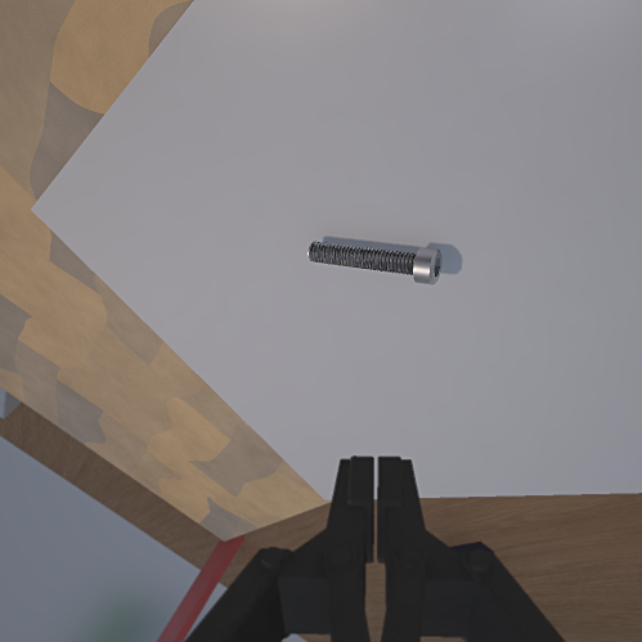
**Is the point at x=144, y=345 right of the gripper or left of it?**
left

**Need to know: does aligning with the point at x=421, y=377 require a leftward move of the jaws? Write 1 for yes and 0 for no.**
0

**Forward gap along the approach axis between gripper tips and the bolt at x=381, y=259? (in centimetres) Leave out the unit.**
16.0

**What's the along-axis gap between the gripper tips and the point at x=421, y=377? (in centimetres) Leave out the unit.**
19.1

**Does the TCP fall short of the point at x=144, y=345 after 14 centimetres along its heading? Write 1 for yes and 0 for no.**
1

